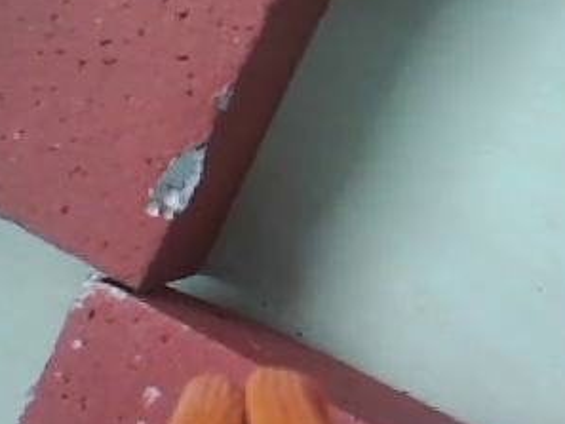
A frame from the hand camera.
What's the depth to the surface at 518,204? roughly 234 mm
How far into the scene is the surface at 455,261, counting from the camera? roughly 236 mm
Looking at this photo, is the surface at 406,151 or the surface at 46,67 farther from where the picture was taken? the surface at 406,151
